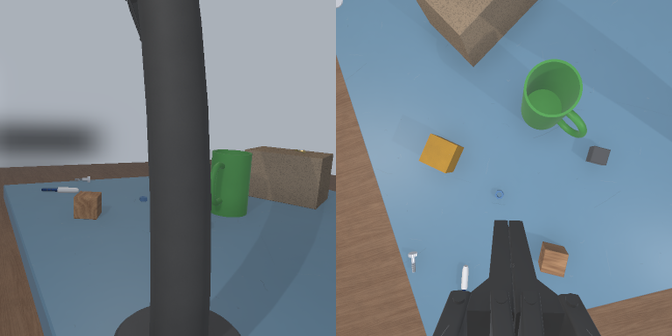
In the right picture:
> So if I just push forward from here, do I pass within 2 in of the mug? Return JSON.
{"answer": false}
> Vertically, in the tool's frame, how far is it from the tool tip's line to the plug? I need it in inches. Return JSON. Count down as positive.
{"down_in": 9.1}
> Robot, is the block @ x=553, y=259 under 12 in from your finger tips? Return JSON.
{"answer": true}
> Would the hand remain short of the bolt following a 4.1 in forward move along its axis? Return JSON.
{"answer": true}
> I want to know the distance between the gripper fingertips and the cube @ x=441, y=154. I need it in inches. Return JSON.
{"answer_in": 8.9}
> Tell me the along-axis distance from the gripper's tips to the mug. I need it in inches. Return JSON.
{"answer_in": 10.5}
